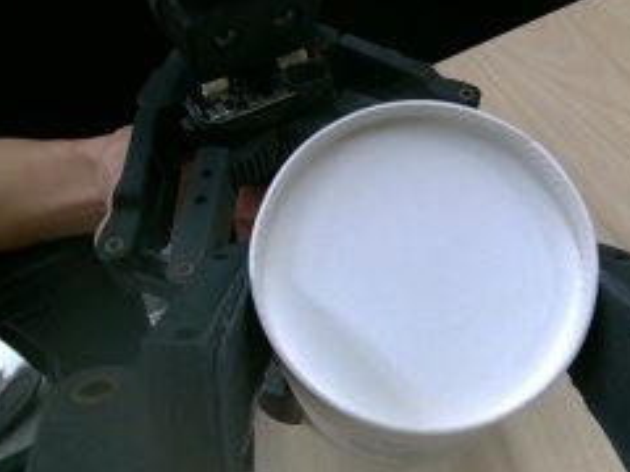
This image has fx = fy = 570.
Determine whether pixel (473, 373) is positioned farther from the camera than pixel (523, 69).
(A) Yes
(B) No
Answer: (B) No
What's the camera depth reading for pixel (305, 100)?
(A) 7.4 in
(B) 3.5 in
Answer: (A) 7.4 in
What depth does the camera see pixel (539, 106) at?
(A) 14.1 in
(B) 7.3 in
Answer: (A) 14.1 in
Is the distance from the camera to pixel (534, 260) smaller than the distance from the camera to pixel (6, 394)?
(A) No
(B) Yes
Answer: (B) Yes
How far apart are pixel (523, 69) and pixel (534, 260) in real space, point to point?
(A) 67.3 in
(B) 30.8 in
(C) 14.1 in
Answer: (C) 14.1 in
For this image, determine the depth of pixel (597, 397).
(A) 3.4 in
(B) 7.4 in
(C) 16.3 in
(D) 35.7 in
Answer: (A) 3.4 in
